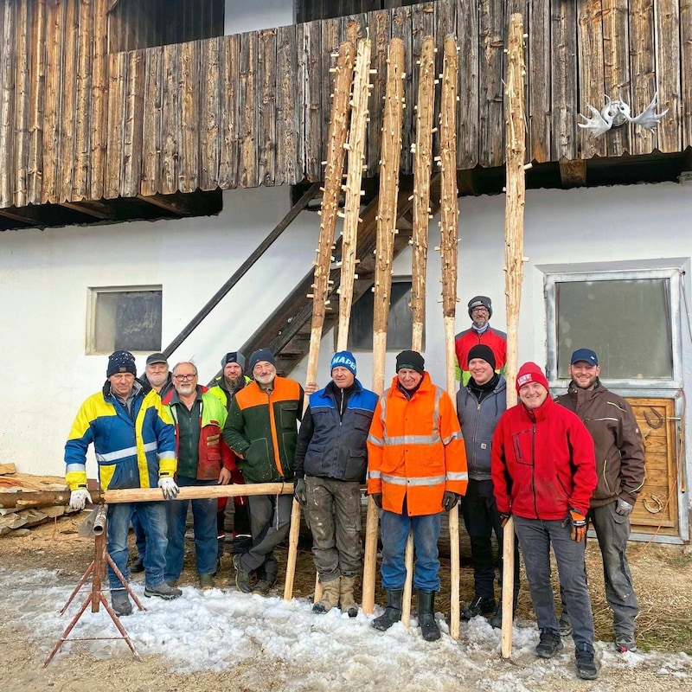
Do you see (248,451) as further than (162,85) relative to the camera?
No

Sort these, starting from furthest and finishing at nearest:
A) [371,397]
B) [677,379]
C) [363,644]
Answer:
[677,379] → [371,397] → [363,644]

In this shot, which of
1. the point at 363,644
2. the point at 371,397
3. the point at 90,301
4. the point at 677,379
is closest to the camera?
the point at 363,644

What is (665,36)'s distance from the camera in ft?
17.2

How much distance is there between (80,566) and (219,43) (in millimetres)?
5314

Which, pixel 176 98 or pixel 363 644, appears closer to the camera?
pixel 363 644

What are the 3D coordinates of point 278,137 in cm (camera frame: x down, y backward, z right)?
(-210, -616, -68)

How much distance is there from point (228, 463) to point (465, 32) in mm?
4455

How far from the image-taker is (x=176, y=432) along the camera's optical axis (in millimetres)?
4832

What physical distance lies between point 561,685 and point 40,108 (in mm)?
7512

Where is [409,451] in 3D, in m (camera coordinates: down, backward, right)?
(0.69, -4.02, 0.42)

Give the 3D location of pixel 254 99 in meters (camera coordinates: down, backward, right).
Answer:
(-2.53, -6.27, -0.94)

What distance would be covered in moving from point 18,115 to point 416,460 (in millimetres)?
6273

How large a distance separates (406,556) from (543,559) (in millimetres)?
967

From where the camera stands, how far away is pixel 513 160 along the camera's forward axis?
492 cm

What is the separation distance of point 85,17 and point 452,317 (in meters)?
5.53

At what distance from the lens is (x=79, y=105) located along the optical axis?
6.88 meters

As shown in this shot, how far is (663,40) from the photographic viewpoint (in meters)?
5.25

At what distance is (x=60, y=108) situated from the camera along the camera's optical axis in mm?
6945

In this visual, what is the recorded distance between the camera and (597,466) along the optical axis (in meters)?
3.71

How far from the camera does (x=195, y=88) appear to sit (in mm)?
6469

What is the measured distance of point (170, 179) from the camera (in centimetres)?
646
